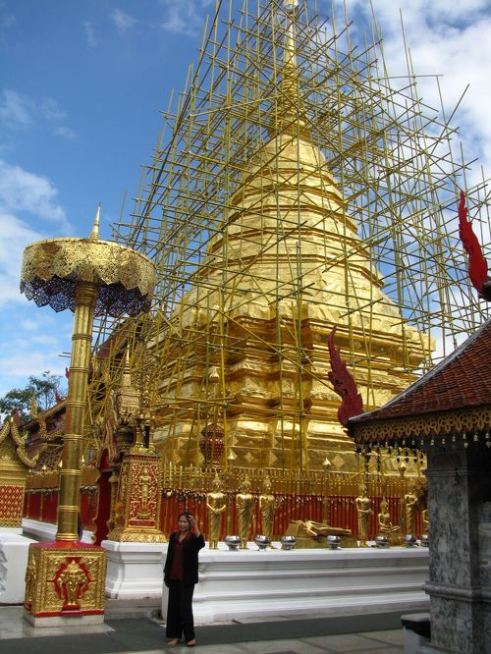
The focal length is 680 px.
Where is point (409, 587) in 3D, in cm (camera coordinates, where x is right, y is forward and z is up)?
(228, 948, -363)

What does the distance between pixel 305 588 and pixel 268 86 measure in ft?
49.2

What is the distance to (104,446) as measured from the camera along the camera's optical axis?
994 centimetres

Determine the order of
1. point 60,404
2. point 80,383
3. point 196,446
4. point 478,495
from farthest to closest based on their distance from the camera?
point 60,404
point 196,446
point 80,383
point 478,495

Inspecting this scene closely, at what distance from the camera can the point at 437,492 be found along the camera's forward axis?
5863 millimetres

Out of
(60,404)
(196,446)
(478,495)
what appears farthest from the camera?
(60,404)

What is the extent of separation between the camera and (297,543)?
354 inches

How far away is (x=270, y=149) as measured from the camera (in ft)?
69.1

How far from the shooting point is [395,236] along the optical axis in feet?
56.8

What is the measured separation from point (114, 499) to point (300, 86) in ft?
48.9

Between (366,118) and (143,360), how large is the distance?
31.1 feet

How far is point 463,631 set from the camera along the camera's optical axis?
543 cm

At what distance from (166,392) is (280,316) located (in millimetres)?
3267

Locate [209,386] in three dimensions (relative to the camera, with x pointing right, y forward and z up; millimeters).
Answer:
(-837, 15906, -1387)

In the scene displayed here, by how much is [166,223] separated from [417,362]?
7.57 meters

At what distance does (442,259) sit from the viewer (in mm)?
18125

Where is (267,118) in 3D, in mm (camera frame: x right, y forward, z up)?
(649, 20016, 6132)

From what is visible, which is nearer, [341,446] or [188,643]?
[188,643]

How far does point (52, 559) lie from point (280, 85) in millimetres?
15505

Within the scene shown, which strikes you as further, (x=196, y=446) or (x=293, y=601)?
(x=196, y=446)

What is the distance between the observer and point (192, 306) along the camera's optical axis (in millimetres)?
15859

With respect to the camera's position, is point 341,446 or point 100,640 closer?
point 100,640

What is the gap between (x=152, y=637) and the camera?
21.5ft
